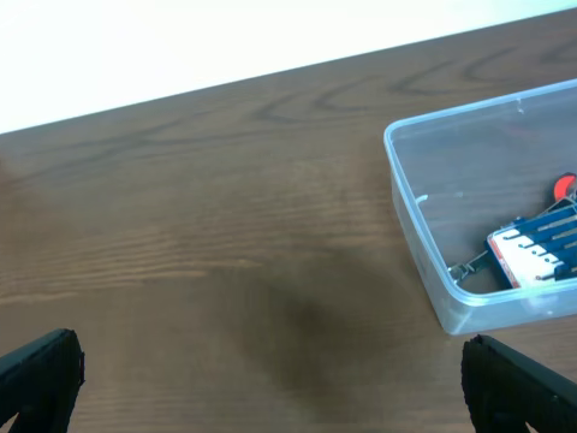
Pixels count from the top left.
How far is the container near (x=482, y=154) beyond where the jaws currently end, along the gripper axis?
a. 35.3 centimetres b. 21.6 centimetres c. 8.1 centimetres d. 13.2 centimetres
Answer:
a
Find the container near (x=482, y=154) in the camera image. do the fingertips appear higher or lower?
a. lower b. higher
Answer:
a
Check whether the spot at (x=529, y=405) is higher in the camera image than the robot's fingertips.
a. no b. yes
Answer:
a
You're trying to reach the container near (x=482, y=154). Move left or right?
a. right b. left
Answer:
a
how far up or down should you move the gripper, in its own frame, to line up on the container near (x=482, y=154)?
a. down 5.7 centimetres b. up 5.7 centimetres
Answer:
a
